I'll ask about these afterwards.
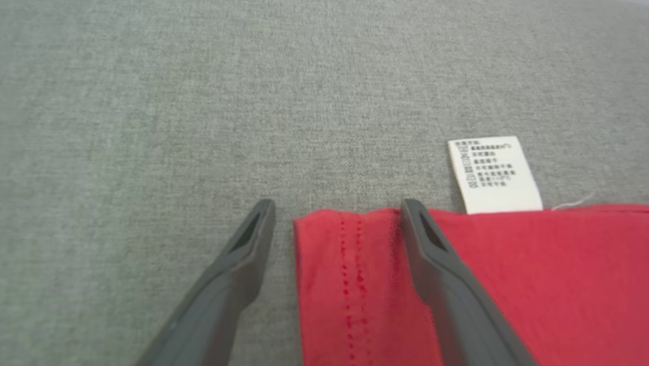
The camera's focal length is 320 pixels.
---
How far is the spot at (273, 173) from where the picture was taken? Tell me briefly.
Maybe 3.9 inches.

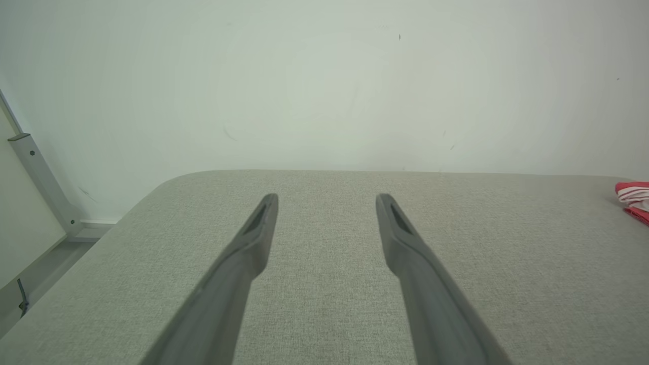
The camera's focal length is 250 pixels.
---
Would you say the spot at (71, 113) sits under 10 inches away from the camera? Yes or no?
no

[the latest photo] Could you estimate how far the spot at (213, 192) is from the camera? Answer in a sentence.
The spot at (213, 192) sits about 15.7 inches away.

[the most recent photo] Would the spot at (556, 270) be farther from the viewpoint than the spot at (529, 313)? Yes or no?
yes

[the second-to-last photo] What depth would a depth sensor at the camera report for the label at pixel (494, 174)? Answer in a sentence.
The depth is 4.1 inches.

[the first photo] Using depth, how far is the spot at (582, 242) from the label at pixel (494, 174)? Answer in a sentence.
My estimate is 1.4 inches.

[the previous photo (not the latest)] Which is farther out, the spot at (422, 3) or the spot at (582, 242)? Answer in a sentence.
It's the spot at (422, 3).

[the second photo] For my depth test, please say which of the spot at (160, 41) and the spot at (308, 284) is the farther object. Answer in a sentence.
The spot at (160, 41) is further away.

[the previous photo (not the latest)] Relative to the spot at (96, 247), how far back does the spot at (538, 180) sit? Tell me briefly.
By about 0.8 inches.

